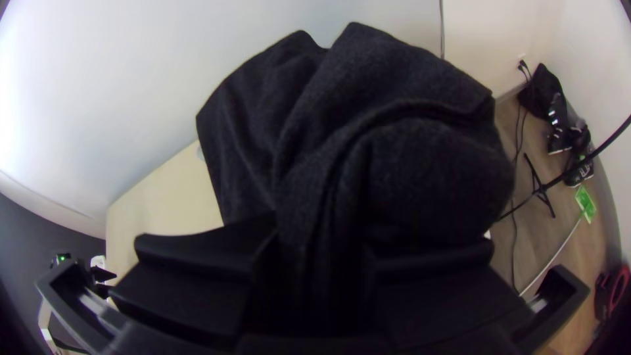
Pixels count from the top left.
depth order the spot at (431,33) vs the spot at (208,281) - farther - The spot at (431,33).
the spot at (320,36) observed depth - 44.1 cm.
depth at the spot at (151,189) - 54.3 cm.
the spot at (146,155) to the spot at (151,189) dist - 11.4 cm.
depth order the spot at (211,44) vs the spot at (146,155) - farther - The spot at (146,155).
